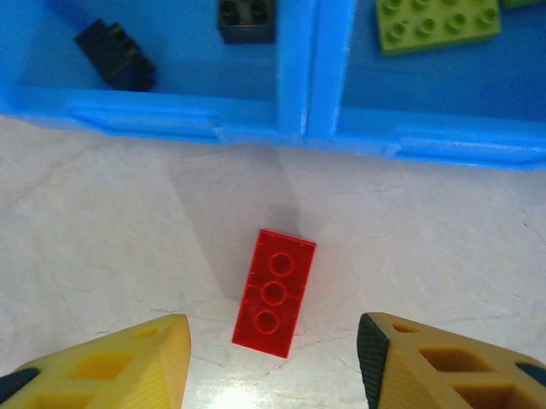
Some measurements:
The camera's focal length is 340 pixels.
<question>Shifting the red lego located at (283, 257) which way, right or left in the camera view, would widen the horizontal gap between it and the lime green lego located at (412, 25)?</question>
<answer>left</answer>
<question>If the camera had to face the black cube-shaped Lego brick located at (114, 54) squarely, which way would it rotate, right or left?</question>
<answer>left</answer>
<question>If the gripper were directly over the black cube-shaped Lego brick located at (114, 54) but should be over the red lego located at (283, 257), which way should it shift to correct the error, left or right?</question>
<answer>right</answer>
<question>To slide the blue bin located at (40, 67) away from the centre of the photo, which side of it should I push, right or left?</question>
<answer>right</answer>
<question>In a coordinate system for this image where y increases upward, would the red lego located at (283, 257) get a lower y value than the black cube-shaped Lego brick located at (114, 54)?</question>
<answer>yes</answer>
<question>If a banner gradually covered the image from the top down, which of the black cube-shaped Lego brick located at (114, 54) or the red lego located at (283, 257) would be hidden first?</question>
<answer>the black cube-shaped Lego brick</answer>
